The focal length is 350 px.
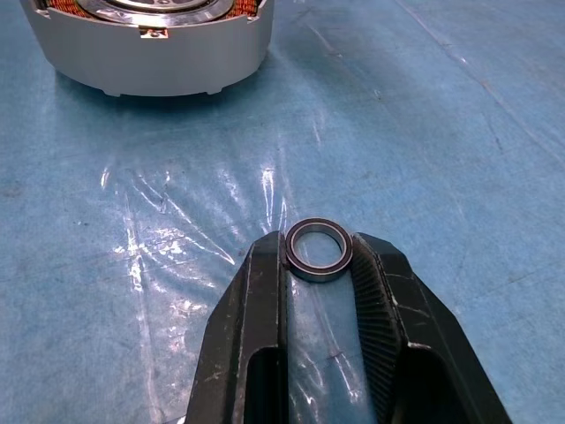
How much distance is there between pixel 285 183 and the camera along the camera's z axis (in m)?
0.12

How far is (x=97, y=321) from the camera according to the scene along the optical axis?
91 mm

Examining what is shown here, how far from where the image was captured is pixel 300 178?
4.95 inches

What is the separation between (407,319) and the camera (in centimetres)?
6.5

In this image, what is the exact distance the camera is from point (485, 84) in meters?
0.18

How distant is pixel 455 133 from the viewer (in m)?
0.15

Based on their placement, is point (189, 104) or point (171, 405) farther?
point (189, 104)

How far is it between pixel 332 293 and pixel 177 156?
0.07m

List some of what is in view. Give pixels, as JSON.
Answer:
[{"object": "small metal ring", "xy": [318, 276]}]

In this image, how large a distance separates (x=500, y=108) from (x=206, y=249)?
15.4 cm

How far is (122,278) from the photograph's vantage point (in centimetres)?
9.8

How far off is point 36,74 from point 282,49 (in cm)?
11.1

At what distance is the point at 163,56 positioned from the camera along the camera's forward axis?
0.383ft

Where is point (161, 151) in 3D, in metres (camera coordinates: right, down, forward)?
(-0.043, -0.022, 0.126)

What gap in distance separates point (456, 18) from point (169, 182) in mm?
213

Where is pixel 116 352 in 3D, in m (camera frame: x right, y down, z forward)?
(-0.041, 0.035, 0.087)

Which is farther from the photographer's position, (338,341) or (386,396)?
(338,341)

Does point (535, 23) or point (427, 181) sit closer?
point (427, 181)
